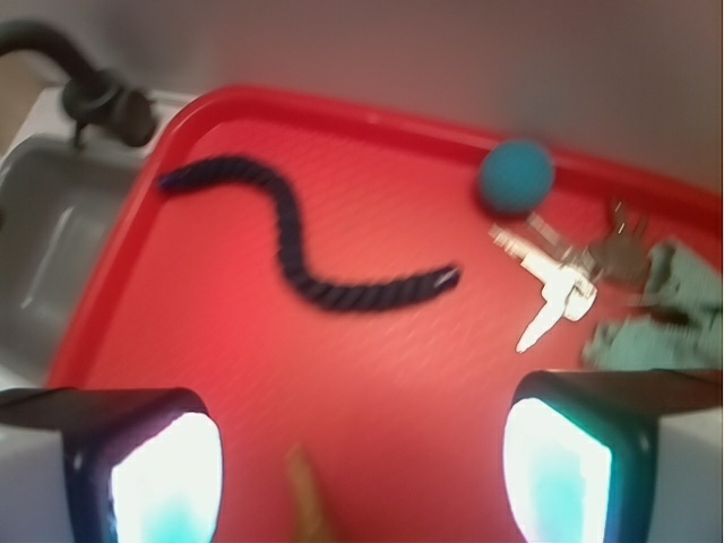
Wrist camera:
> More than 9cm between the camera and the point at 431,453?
yep
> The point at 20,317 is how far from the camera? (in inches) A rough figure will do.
11in
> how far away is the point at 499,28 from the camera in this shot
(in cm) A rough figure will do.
18cm
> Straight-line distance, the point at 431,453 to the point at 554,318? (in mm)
101mm
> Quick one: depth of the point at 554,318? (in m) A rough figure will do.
0.21m
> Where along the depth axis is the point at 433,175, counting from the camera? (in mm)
239mm
